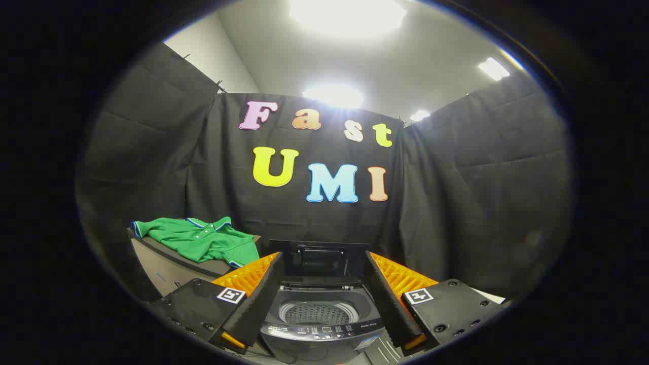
Point (x=275, y=170) and point (x=391, y=82) differ in depth, and the closer of them is point (x=275, y=170).
Comparing point (x=363, y=299) and point (x=347, y=161), the smaller distance from the camera belongs to point (x=363, y=299).
Point (x=344, y=195) lies at roughly 1.159 m from the camera.
In camera coordinates, point (x=265, y=178) has a depth of 1.079 m.
From where the picture was taken, point (x=277, y=105) is about 1.205 m away.
